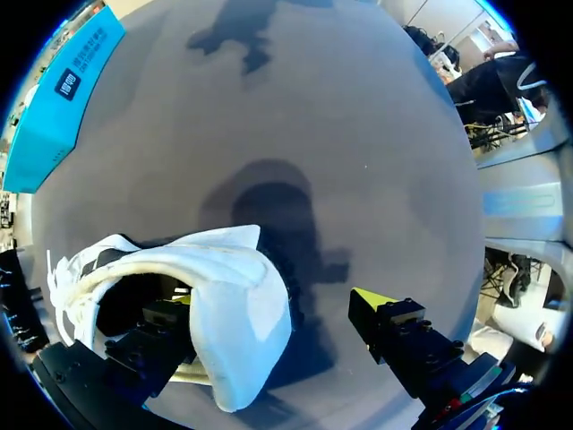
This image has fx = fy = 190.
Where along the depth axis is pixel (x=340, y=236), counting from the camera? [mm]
162 millimetres

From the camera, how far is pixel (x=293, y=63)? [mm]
163 millimetres

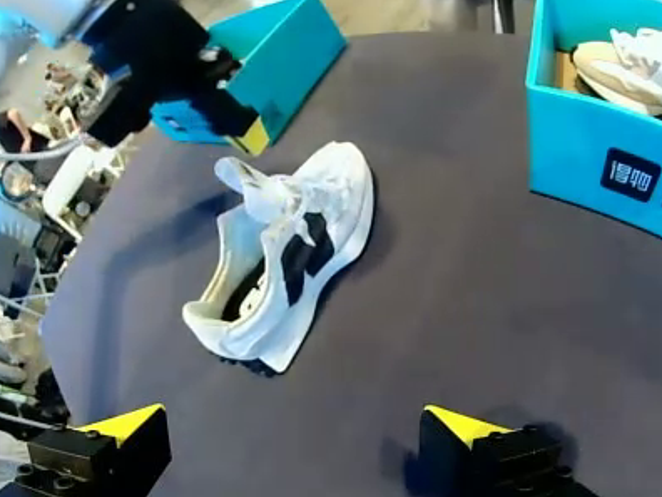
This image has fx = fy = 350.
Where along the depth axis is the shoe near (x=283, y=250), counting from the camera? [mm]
335 millimetres

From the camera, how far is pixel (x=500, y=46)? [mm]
467 millimetres

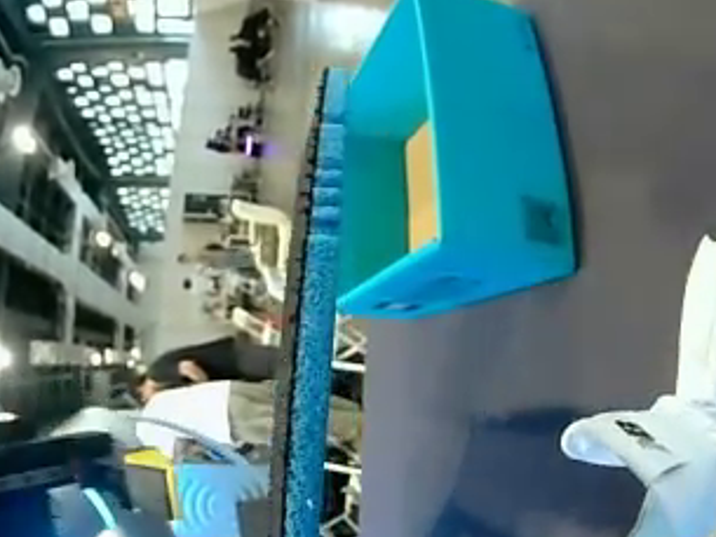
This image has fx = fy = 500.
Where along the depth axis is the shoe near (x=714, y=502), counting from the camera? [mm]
143 millimetres

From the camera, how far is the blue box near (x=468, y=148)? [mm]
397 millimetres

